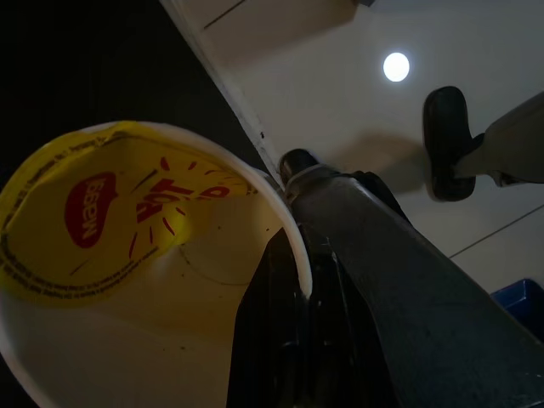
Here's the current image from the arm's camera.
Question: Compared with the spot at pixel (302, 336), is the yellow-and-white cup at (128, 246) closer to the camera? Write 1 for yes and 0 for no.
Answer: 0

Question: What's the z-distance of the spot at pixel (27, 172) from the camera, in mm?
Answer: 65 millimetres

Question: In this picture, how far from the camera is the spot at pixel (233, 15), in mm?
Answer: 543 millimetres

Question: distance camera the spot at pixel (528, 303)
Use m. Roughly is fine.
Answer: 0.65 metres

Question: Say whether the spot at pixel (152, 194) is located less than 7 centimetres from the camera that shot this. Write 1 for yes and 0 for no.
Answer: 0

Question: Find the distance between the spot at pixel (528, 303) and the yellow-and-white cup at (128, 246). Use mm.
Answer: 768 millimetres

